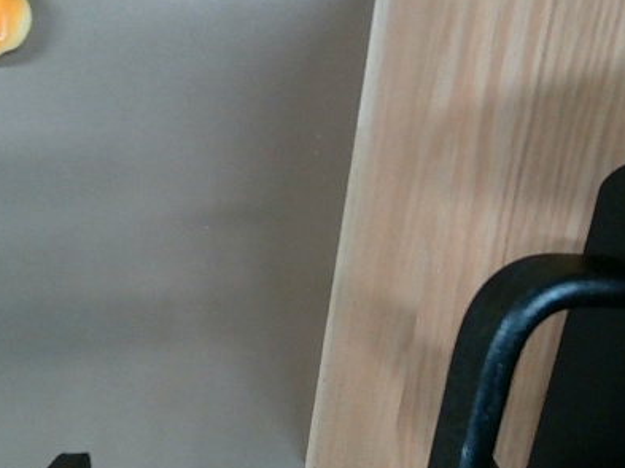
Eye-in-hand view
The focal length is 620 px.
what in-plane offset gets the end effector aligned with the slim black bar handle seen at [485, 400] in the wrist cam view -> Right 4.6 cm, then up 2.6 cm.
